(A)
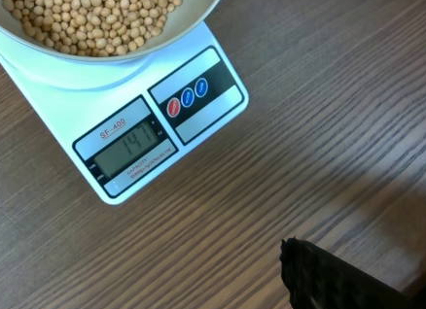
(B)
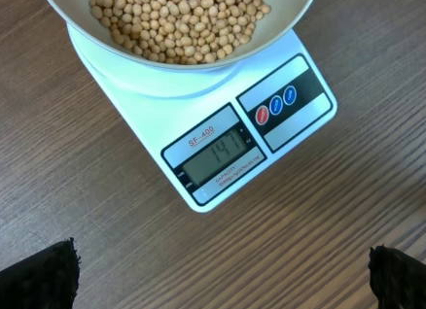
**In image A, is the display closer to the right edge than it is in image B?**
no

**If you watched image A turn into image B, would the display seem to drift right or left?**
right

